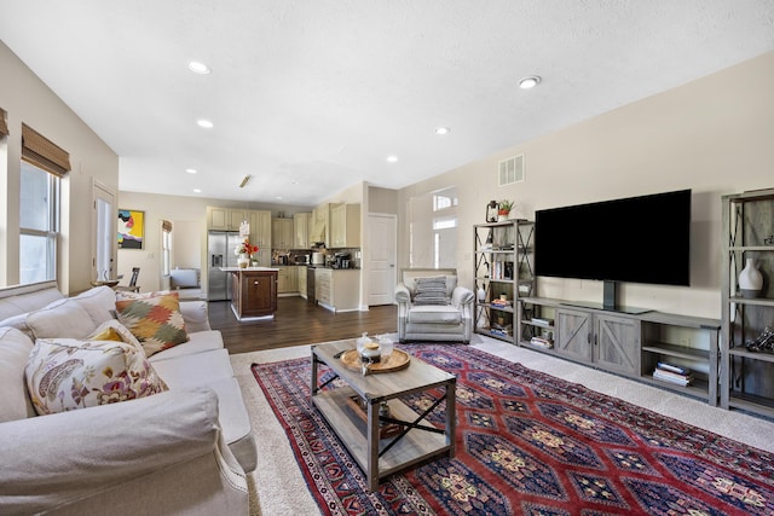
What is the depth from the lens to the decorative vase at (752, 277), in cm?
232.8
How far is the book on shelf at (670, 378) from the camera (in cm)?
262.5
